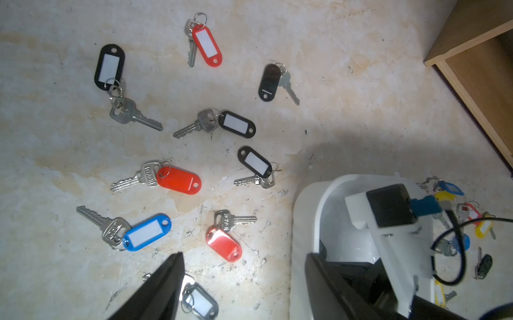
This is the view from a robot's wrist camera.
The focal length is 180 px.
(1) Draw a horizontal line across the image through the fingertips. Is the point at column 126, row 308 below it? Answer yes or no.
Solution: yes
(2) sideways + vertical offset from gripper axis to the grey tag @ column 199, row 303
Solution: 5.6 cm left, 13.4 cm down
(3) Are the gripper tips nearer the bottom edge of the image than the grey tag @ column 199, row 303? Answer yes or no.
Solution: no
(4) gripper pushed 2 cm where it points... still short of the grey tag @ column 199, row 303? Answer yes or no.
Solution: yes
